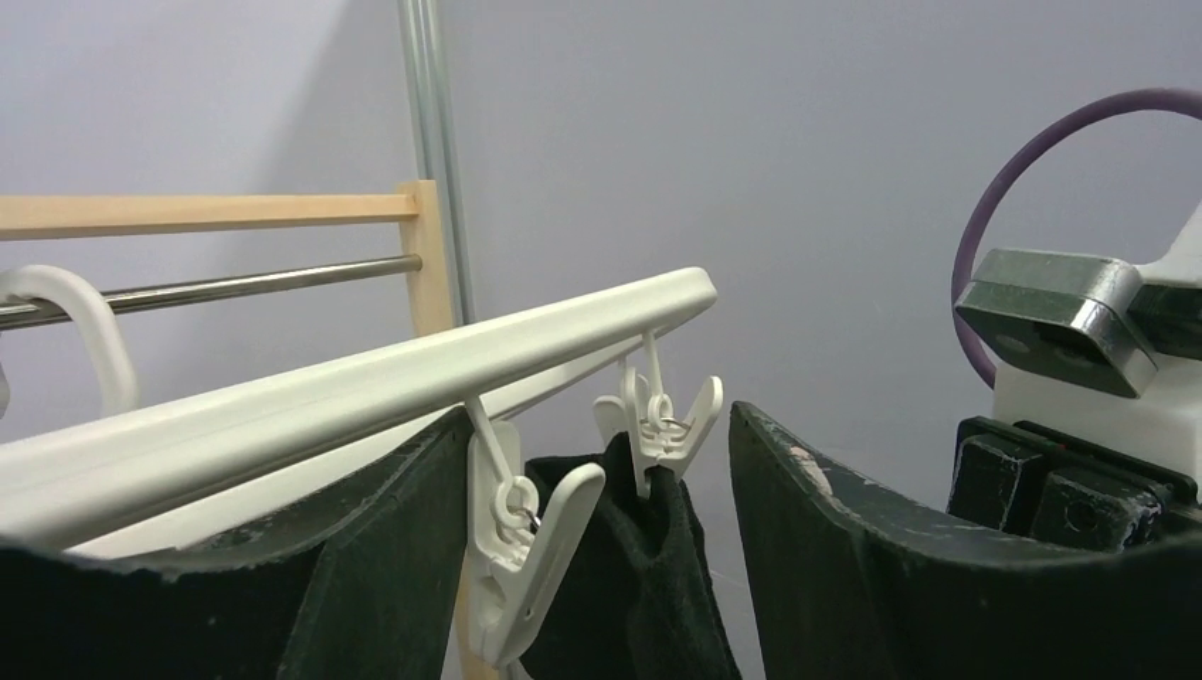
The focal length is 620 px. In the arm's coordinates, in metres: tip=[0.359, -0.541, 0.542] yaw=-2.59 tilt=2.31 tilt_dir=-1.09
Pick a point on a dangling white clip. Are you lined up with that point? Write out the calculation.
Dangling white clip: pixel (519, 560)
Spot straight below the gripper: (602, 418)
Error right in the picture ≈ -0.021 m
Error up in the picture ≈ -0.014 m
Picture right, in the arm's axes = (cos(yaw), sin(yaw)) = (cos(-2.59), sin(-2.59)) = (-0.852, -0.524)
Picture up, in the arm's axes = (-sin(yaw), cos(yaw)) = (0.524, -0.852)
Move = error right * picture right + error up * picture up = -0.021 * (-0.852, -0.524) + (-0.014) * (0.524, -0.852) = (0.011, 0.023) m
New position = tip + move = (0.359, -0.541) + (0.011, 0.023) = (0.370, -0.518) m
Length of the move = sqrt(0.011^2 + 0.023^2) = 0.025 m
Lined up (within 0.02 m)? 0.025 >= 0.02, so no
